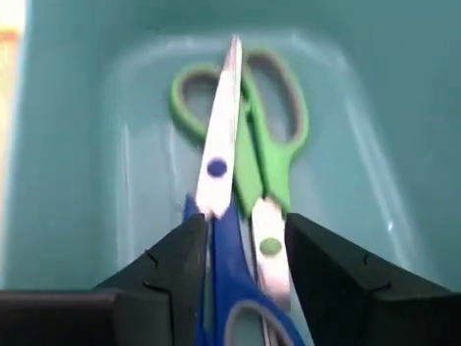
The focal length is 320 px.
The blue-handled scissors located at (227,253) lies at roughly 13.5 centimeters from the camera.
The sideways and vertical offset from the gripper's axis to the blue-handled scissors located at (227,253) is 0.5 centimeters to the left and 2.5 centimeters down.
